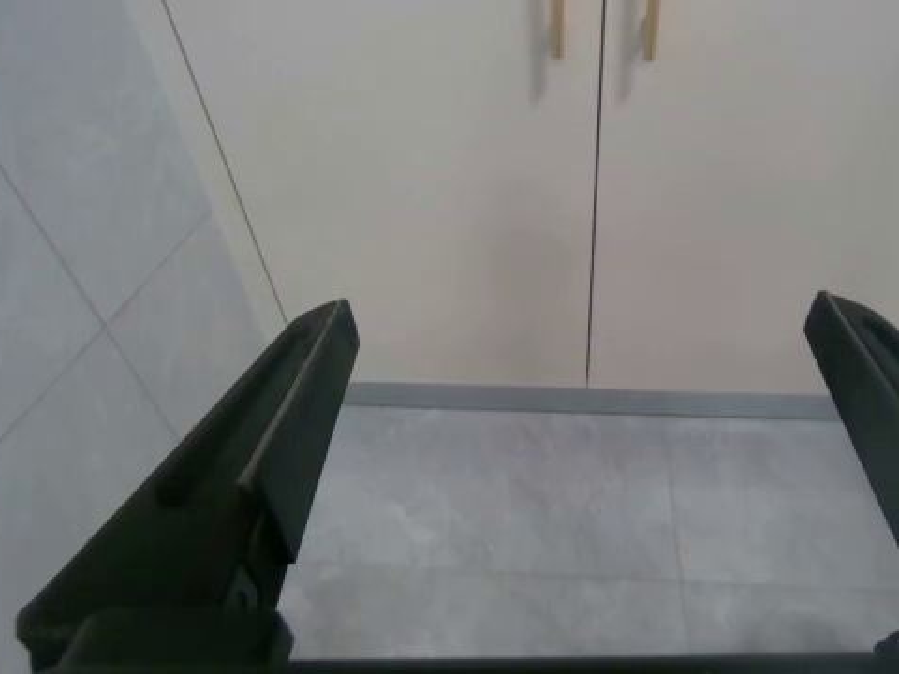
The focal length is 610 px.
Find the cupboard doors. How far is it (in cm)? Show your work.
Pixel: (411, 188)
Edges: (240, 193), (592, 193)
Size in pixels = 592 - 240 = 352 px
Actual size ≈ 40.2 cm
Depth = focal length * actual size / size in pixels = 610 * 40.2 / 352 = 69.7 cm
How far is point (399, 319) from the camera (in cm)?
82.1
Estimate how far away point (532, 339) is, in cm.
84.6
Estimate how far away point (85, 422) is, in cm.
52.2
